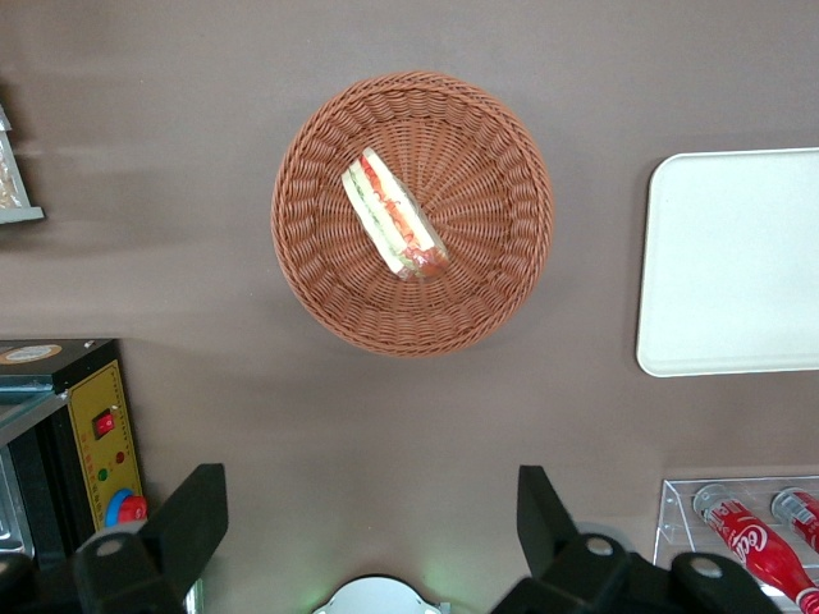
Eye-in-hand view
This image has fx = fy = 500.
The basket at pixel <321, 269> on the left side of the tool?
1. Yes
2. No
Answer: 1.
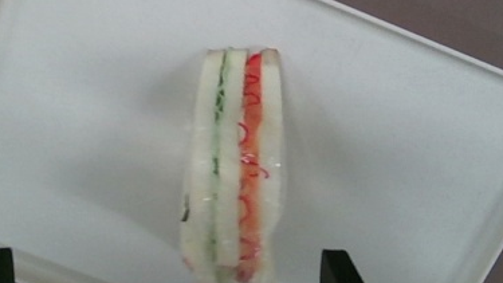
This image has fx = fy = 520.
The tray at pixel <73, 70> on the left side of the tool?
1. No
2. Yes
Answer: 2.
